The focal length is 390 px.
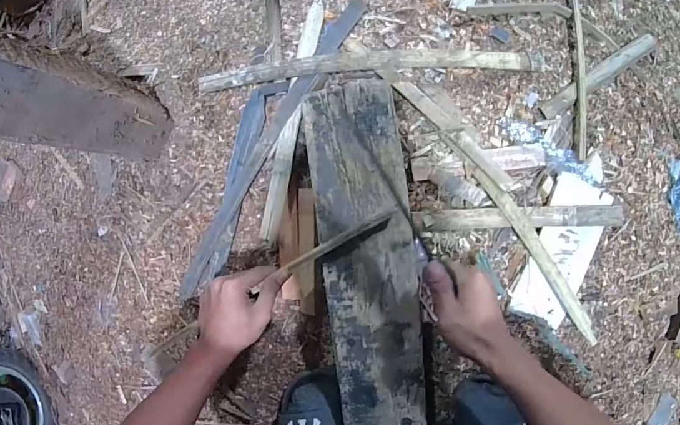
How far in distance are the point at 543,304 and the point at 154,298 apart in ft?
2.067

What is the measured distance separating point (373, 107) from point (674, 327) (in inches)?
21.10

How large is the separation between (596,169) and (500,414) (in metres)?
0.365

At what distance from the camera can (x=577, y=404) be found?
303mm

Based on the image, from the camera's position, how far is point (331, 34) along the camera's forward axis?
47.3cm

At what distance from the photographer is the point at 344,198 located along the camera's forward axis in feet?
1.518

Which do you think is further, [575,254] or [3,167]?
[3,167]

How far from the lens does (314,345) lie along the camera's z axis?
547mm

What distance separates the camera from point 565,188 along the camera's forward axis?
0.435 metres

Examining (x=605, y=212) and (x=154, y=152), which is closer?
(x=605, y=212)

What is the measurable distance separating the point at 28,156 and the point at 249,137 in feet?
2.099

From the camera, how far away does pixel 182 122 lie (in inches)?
20.41

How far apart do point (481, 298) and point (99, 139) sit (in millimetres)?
492

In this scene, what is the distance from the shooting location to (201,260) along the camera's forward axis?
0.553 metres

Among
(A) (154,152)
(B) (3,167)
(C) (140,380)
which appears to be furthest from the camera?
(B) (3,167)

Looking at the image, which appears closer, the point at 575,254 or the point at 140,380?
the point at 575,254

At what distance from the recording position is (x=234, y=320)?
1.391 ft

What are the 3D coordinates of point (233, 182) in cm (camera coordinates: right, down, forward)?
(-15.0, -4.5, 53.1)

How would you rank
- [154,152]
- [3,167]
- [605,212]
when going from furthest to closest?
[3,167]
[154,152]
[605,212]

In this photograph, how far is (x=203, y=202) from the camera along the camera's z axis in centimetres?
56.6

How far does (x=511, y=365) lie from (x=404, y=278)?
0.541ft

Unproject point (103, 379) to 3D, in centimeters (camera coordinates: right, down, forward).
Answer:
(-52.2, 34.8, 66.3)

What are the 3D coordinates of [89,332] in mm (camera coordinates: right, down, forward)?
(-542, 240, 670)
